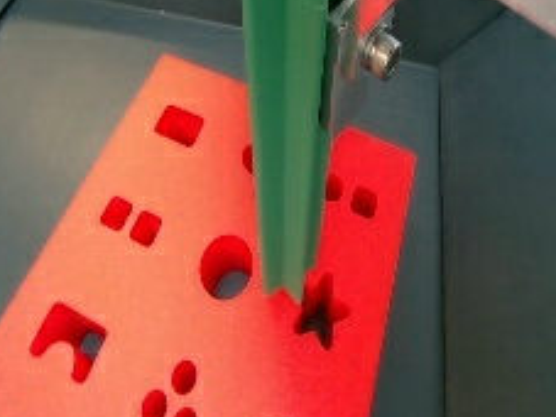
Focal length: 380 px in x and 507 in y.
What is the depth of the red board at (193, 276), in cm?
25.6
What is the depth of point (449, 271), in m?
0.303
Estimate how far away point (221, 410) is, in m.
0.221
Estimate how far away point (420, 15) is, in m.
0.385
